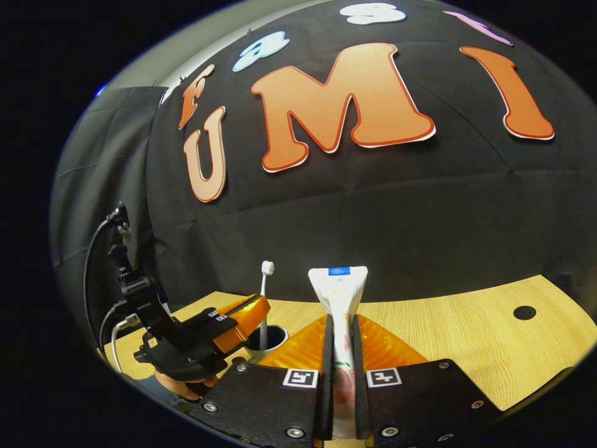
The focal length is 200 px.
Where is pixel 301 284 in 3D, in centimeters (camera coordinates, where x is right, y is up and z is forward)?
(0.3, -17.3, 48.4)

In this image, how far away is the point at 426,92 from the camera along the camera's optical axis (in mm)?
222

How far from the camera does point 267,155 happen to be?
425 mm

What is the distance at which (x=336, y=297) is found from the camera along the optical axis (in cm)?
13.6

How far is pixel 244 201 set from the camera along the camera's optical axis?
1.643 ft

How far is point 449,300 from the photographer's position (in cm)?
29.9

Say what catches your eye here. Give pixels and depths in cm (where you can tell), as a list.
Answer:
- pale round cup (265, 341)
- white soft toothpaste tube (338, 295): 13.7 cm

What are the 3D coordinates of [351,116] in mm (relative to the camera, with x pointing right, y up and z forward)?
(86, 227, 308)

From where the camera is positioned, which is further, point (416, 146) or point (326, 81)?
point (326, 81)

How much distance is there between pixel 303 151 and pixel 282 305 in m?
0.445

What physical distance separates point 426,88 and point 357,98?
5.31 inches

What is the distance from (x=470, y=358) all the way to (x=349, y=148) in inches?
17.91

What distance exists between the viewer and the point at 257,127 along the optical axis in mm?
422

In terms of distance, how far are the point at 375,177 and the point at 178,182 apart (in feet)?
2.381

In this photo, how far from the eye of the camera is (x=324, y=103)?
12.79 inches

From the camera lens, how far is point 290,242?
462 millimetres

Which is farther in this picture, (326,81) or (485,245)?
(326,81)

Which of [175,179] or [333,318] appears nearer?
[333,318]
